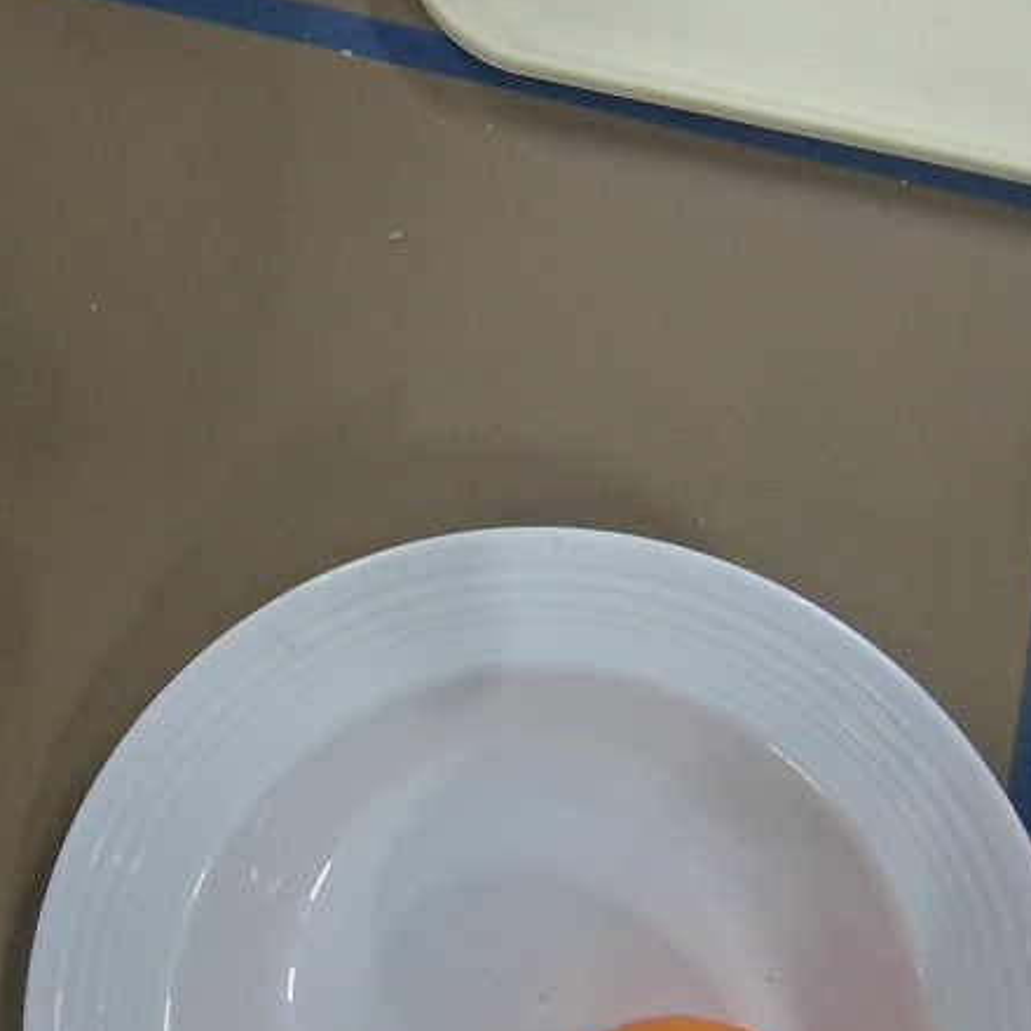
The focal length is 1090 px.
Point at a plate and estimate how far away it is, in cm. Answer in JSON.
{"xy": [507, 793], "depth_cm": 26.9}
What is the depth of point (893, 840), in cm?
28.8
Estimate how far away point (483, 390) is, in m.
0.282
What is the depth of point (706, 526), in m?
0.292
